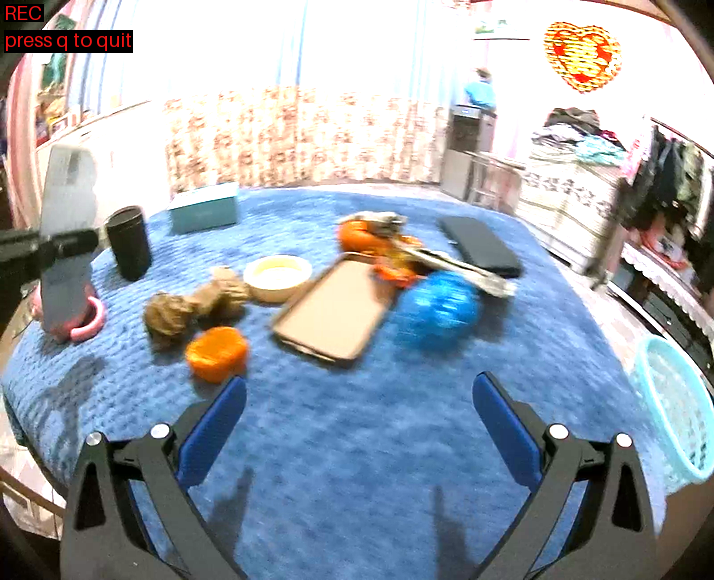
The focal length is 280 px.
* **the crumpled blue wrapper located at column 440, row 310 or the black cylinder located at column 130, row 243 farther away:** black cylinder
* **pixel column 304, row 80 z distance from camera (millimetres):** 1799
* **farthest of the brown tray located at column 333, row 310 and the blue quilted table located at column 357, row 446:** brown tray
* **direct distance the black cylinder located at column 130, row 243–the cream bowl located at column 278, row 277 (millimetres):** 190
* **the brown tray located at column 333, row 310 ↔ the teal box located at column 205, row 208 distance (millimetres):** 269
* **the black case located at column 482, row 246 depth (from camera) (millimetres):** 345
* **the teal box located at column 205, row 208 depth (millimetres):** 346
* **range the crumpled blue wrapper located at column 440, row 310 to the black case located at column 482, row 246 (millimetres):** 206
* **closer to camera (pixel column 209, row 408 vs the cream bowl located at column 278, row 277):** pixel column 209, row 408
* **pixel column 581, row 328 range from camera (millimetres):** 237
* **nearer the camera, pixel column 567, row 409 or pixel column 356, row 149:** pixel column 567, row 409
